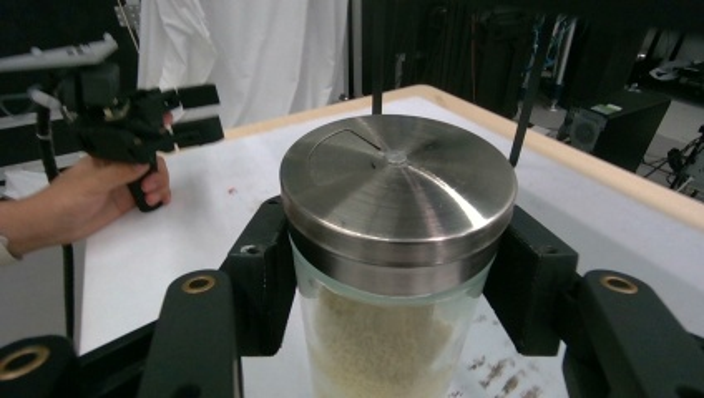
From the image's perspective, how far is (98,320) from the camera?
0.891ft

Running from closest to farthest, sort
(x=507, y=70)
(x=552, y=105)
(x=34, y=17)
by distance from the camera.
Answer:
1. (x=34, y=17)
2. (x=507, y=70)
3. (x=552, y=105)

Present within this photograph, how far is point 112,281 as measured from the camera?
0.996 feet

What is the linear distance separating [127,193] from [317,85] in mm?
1504

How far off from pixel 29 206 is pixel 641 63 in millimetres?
3300

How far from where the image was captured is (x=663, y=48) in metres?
2.560

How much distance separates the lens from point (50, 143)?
364 mm

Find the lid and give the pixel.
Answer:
(397, 188)

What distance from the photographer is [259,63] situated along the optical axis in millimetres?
1647

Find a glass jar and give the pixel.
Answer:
(391, 330)

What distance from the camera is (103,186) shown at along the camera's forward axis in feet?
1.049

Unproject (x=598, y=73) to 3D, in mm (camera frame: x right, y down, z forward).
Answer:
(1390, -701, 2017)

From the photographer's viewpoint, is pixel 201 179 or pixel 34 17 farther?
pixel 34 17

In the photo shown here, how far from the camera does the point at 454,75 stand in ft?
4.463

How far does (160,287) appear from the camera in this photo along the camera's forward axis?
11.67 inches

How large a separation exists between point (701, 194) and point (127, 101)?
5.660ft

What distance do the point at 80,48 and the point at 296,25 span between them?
1.430m

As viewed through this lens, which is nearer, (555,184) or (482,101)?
(555,184)

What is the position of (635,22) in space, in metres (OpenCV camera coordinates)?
(0.104, -0.065, 0.131)
